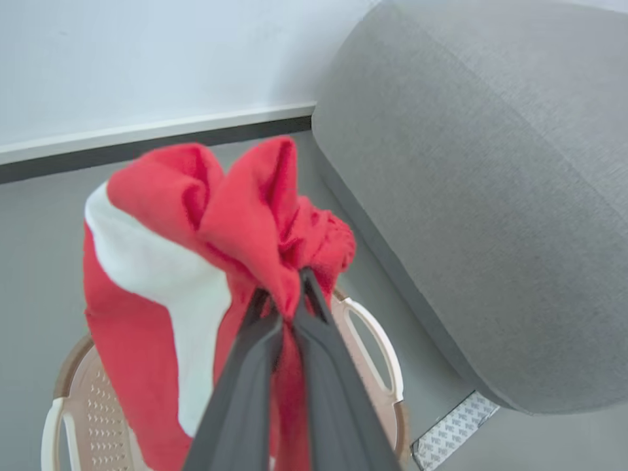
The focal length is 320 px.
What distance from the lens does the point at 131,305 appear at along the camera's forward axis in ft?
0.35

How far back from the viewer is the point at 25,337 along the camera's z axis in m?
0.37

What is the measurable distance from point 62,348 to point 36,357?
3.2cm

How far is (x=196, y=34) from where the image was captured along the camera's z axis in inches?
18.15

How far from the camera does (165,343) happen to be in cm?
10.9

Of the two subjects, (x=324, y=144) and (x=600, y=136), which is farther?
(x=324, y=144)

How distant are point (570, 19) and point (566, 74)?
0.604ft

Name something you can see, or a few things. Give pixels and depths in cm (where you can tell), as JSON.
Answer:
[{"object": "basket", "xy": [70, 358]}, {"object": "seat", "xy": [515, 196], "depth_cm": 33.9}, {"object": "bunched clothing", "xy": [167, 262]}]

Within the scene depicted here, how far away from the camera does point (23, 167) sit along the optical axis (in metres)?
0.45

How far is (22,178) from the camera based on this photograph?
0.47 metres

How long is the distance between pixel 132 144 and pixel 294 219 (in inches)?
21.66

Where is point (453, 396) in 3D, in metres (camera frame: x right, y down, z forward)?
(0.221, 0.257, 0.517)

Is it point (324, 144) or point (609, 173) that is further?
point (324, 144)

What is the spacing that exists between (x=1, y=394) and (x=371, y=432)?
0.50 metres

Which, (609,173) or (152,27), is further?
(152,27)

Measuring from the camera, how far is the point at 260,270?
0.270ft

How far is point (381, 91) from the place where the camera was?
0.43 m

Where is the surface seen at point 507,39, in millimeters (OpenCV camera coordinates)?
(228, -232, 401)
